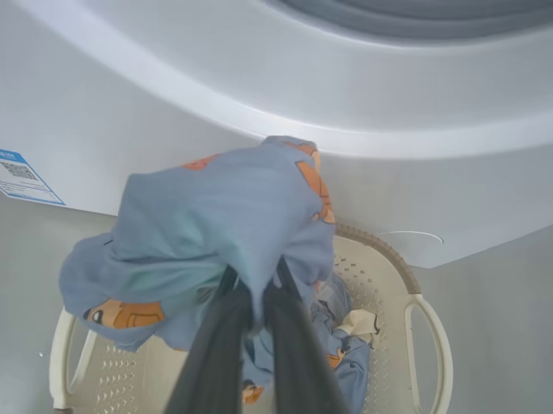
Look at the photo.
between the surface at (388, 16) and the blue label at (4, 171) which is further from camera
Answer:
Farther: the blue label at (4, 171)
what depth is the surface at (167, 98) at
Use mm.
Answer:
It's roughly 164 millimeters from the lens.
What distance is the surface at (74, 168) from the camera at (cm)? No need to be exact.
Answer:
I'd say 24 centimeters.
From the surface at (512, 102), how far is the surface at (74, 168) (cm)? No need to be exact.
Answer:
Approximately 33 centimeters.
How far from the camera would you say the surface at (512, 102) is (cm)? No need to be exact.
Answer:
It's roughly 17 centimeters from the lens.
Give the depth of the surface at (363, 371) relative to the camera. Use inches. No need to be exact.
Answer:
About 11 inches from the camera.
